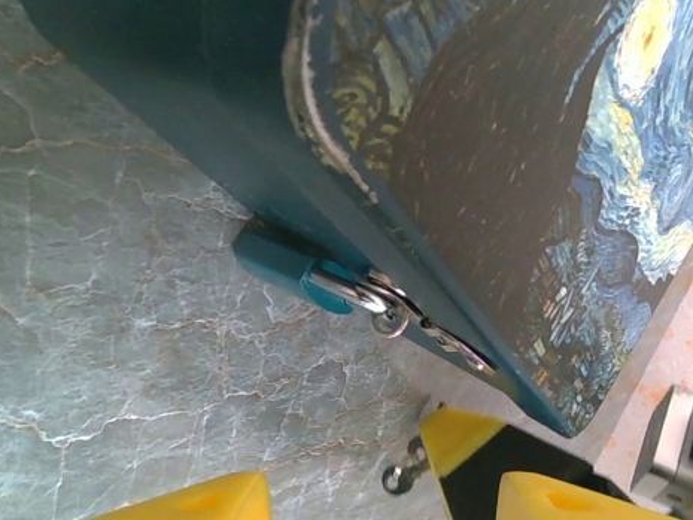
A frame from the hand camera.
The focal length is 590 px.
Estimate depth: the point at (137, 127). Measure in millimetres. 122mm.
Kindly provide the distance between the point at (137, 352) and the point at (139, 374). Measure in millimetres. 6mm.
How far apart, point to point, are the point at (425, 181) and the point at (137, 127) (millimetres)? 75mm.
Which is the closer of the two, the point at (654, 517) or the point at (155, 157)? The point at (654, 517).
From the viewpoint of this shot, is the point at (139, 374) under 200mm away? Yes.
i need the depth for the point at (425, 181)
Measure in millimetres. 70mm.
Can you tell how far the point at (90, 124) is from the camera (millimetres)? 115mm.
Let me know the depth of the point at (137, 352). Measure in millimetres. 141mm.
